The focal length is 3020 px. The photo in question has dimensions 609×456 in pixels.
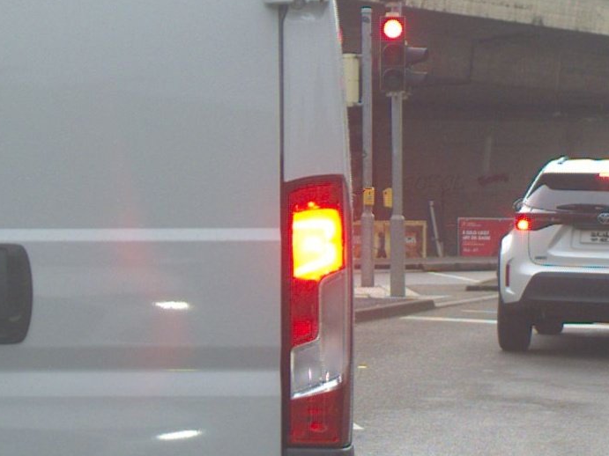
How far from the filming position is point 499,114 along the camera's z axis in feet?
238

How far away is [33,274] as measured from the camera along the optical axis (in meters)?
6.68

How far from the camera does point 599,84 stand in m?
67.4

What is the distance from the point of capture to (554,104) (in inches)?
2872

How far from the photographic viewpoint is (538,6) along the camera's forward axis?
59982mm

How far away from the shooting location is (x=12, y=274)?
21.9 feet

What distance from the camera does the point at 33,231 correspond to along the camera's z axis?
21.9 feet
